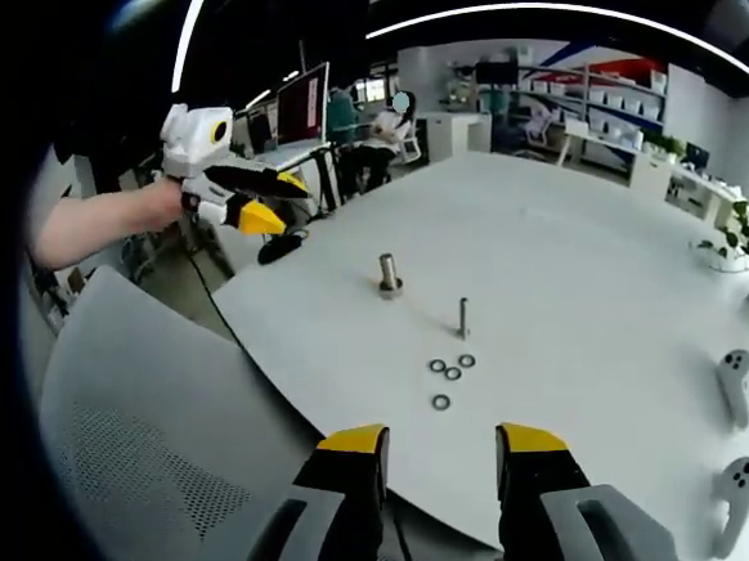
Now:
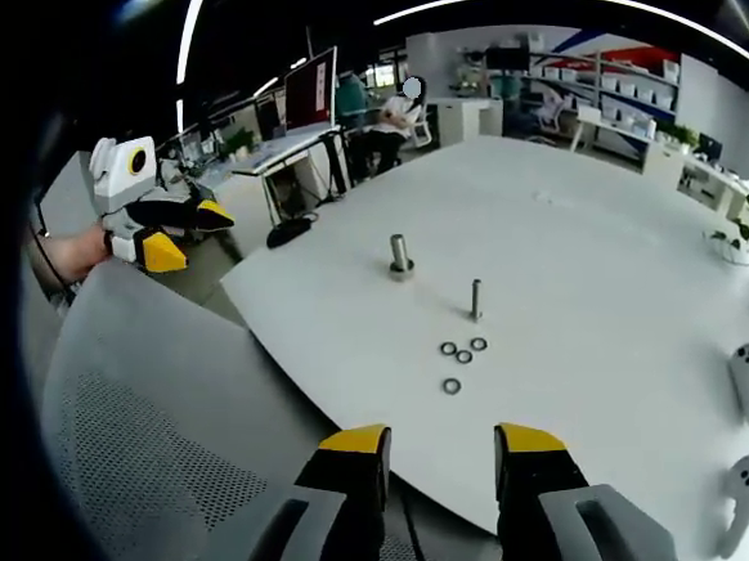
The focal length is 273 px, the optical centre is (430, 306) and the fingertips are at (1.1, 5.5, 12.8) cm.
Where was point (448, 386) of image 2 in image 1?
[437, 403]
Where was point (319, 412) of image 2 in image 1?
[310, 426]
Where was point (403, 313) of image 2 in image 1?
[392, 331]
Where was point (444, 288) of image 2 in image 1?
[433, 306]
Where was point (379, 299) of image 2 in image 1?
[368, 317]
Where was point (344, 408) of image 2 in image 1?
[335, 423]
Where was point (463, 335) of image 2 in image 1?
[452, 352]
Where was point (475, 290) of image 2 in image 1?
[462, 308]
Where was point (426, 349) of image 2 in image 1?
[415, 366]
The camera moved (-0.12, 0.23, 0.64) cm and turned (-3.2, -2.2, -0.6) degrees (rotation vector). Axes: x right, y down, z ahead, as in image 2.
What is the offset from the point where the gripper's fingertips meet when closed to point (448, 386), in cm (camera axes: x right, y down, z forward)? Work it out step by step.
Same point in image 1: (437, 403)
Lens distortion: small
Without the rotation = (437, 403) rotated by (3.2, 2.2, 0.6) degrees = (446, 386)
Shift in x = 446 - 448 = -2 px, too small to triangulate
Estimated depth ~ 26.8 cm
Right of the camera ~ 1.8 cm
Down from the camera ~ 8.2 cm
Offset = (right, down, depth) - fingertips = (1.8, 8.2, 26.8) - (1.1, 5.5, 12.8) = (0.7, 2.7, 14.0) cm
Between the fingers? no
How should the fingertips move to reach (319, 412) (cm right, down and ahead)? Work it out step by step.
Same point in image 1: (310, 426)
Lens distortion: too large to triangulate
Estimated depth ~ 26.8 cm
Right of the camera ~ -12.3 cm
Down from the camera ~ 11.7 cm
Offset = (right, down, depth) - fingertips = (-12.3, 11.7, 26.8) - (1.1, 5.5, 12.8) = (-13.4, 6.2, 14.0) cm
Between the fingers? no
